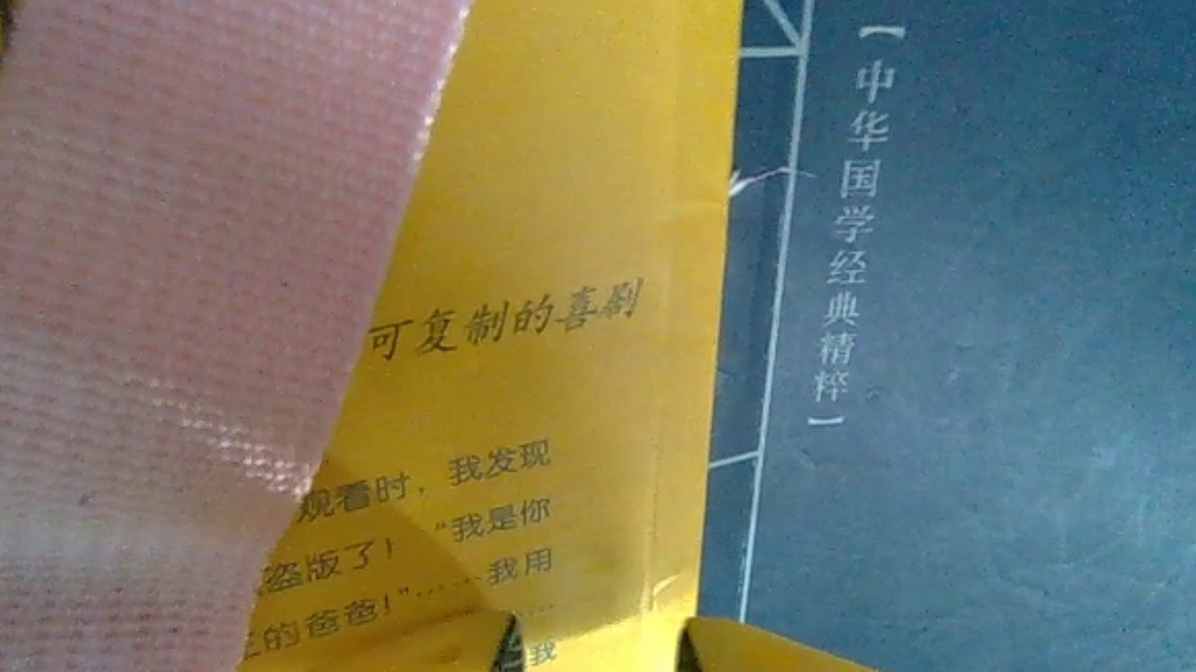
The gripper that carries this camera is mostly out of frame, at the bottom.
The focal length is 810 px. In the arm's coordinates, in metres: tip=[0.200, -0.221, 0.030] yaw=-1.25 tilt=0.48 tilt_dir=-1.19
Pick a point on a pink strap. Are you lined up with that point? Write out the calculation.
Pink strap: pixel (196, 271)
Where the gripper would land: (576, 622)
Error right in the picture ≈ -0.033 m
Error up in the picture ≈ 0.050 m
Picture right, in the arm's axes = (cos(yaw), sin(yaw)) = (cos(-1.25), sin(-1.25)) = (0.315, -0.949)
Picture up, in the arm's axes = (-sin(yaw), cos(yaw)) = (0.949, 0.315)
Move = error right * picture right + error up * picture up = -0.033 * (0.315, -0.949) + 0.050 * (0.949, 0.315) = (0.037, 0.047) m
Target = tip + move = (0.200, -0.221) + (0.037, 0.047) = (0.237, -0.174) m
Length of the move = sqrt(0.037^2 + 0.047^2) = 0.060 m
Lined up (within 0.02 m)? 0.060 >= 0.02, so no
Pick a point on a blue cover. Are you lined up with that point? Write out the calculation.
Blue cover: pixel (1019, 271)
Where the gripper would land: (576, 622)
Error right in the picture ≈ 0.060 m
Error up in the picture ≈ 0.038 m
Picture right, in the arm's axes = (cos(yaw), sin(yaw)) = (cos(-1.25), sin(-1.25)) = (0.315, -0.949)
Picture up, in the arm's axes = (-sin(yaw), cos(yaw)) = (0.949, 0.315)
Move = error right * picture right + error up * picture up = 0.060 * (0.315, -0.949) + 0.038 * (0.949, 0.315) = (0.055, -0.045) m
Target = tip + move = (0.200, -0.221) + (0.055, -0.045) = (0.255, -0.266) m
Length of the move = sqrt(0.055^2 + (-0.045)^2) = 0.071 m
Lined up (within 0.02 m)? 0.071 >= 0.02, so no
